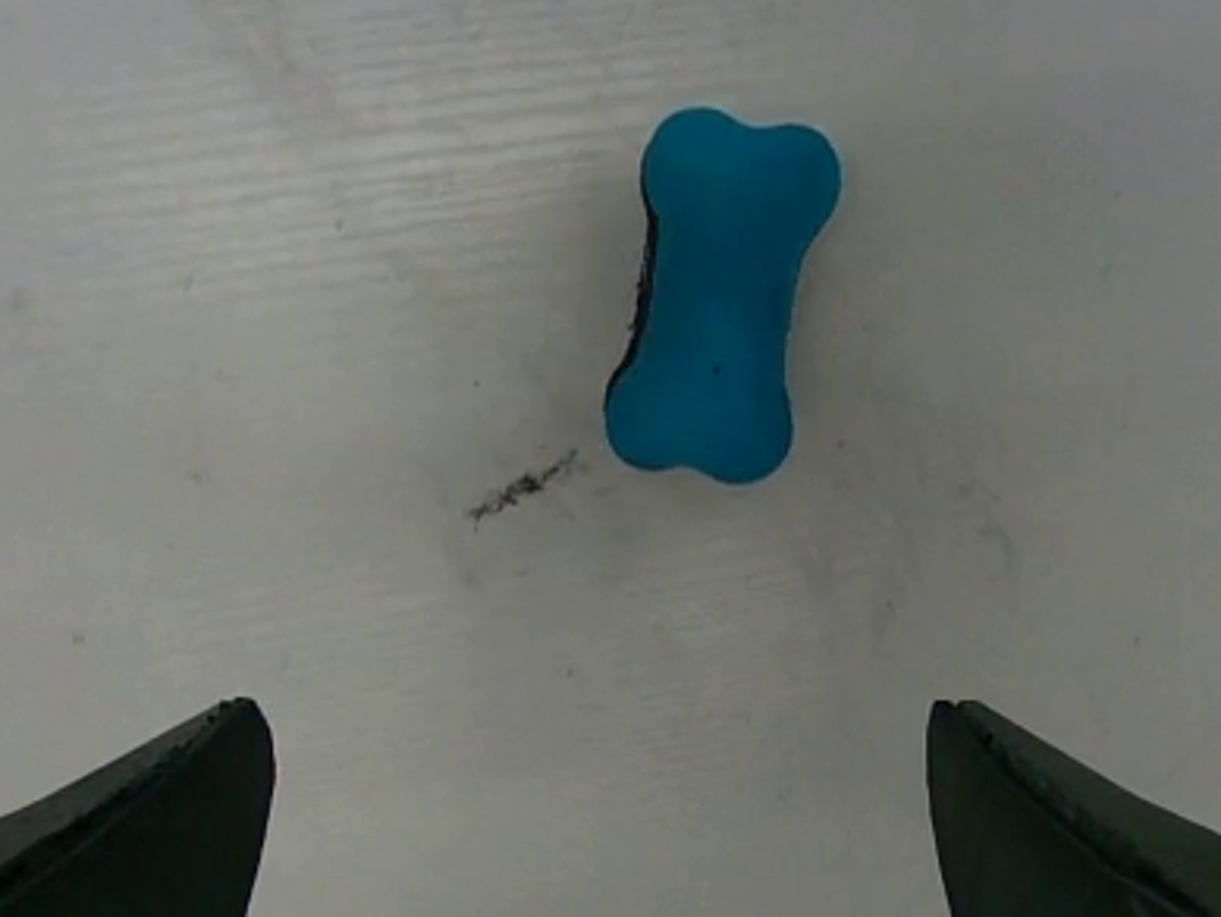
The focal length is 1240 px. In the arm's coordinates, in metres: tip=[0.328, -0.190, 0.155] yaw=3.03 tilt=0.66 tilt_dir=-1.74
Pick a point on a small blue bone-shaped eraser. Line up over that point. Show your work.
Small blue bone-shaped eraser: at (736, 196)
Spot straight below the gripper: (601, 532)
Offset right in the picture ≈ 0.026 m
Offset up in the picture ≈ 0.071 m
Picture right, in the arm's axes = (cos(yaw), sin(yaw)) = (cos(3.03), sin(3.03)) = (-0.994, 0.111)
Picture up, in the arm's axes = (-sin(yaw), cos(yaw)) = (-0.111, -0.994)
Move = offset right * picture right + offset up * picture up = 0.026 * (-0.994, 0.111) + 0.071 * (-0.111, -0.994) = (-0.034, -0.068) m
New position = tip + move = (0.328, -0.190) + (-0.034, -0.068) = (0.294, -0.258) m
Distance to move = sqrt((-0.034)^2 + (-0.068)^2) = 0.076 m
Lined up before moving (within 0.02 m)? 0.076 >= 0.02, so no
